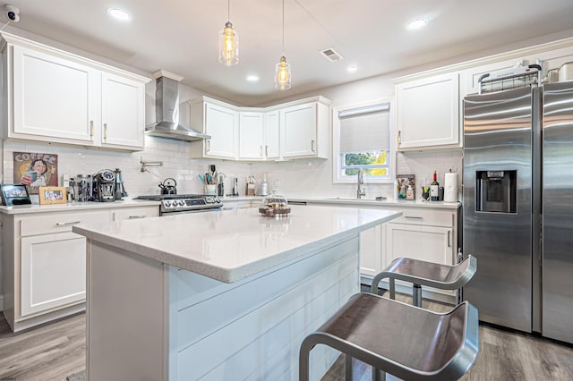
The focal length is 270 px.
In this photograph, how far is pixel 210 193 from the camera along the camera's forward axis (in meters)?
4.12

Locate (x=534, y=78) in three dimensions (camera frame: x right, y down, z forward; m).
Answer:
(2.08, -0.95, 2.28)

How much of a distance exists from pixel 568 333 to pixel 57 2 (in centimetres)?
464

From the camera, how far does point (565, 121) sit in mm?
1966

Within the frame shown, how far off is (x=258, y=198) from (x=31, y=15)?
120 inches

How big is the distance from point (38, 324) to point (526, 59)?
4.88m

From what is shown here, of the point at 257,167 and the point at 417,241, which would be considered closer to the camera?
the point at 417,241

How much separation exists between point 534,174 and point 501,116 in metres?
0.52

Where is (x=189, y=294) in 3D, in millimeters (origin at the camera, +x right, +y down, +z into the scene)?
(-309, 332, 862)

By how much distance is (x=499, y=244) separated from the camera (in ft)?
7.24

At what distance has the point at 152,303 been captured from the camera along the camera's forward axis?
856 mm

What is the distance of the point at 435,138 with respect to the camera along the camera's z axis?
115 inches

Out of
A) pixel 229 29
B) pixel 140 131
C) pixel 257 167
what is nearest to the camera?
pixel 229 29

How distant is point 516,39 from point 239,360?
146 inches

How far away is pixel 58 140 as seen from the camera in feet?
8.29

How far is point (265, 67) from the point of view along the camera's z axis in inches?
134

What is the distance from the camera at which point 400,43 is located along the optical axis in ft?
9.16

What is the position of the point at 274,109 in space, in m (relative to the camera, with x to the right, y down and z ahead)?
(-0.19, -1.26, 4.21)

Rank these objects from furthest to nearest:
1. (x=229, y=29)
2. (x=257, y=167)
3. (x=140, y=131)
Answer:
(x=257, y=167), (x=140, y=131), (x=229, y=29)

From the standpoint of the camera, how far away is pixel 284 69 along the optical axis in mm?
1947

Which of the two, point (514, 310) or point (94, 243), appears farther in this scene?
point (514, 310)

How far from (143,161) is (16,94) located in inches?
52.6

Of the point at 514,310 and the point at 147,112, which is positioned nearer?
the point at 514,310
